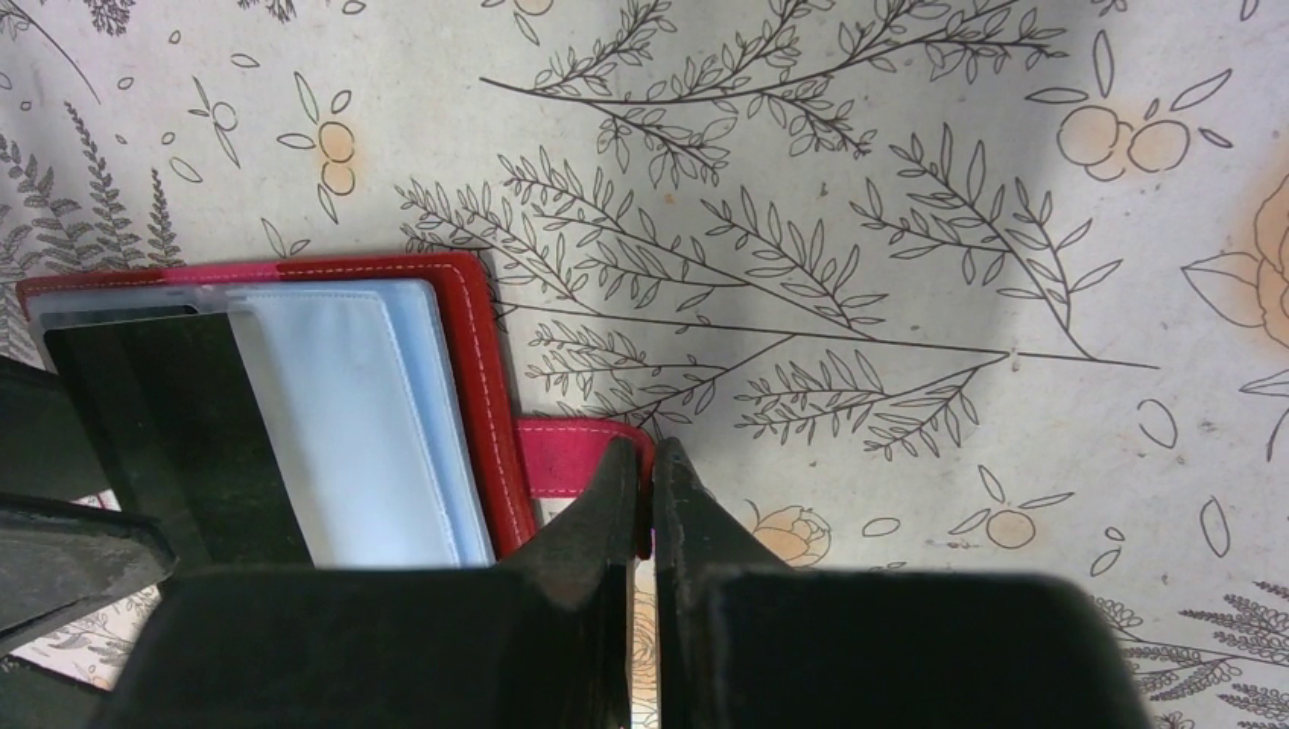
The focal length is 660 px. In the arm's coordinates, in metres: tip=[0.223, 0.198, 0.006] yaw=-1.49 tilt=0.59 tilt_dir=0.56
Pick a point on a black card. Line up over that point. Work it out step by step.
Black card: pixel (154, 372)
Spot straight below the gripper: (652, 444)
Offset right in the image ~ -0.130 m
Offset up in the image ~ 0.012 m
Image right, in the arm's axes = (cos(yaw), sin(yaw)) = (cos(-1.49), sin(-1.49)) = (0.081, -0.997)
Image up, in the arm's axes = (-sin(yaw), cos(yaw)) = (0.997, 0.081)
Move = offset right * image right + offset up * image up = -0.130 * (0.081, -0.997) + 0.012 * (0.997, 0.081) = (0.001, 0.131) m
Target = tip + move = (0.223, 0.198) + (0.001, 0.131) = (0.224, 0.329) m
Length of the move = sqrt(0.001**2 + 0.131**2) = 0.131 m
Lined up before moving (within 0.02 m)? 0.131 >= 0.02, so no
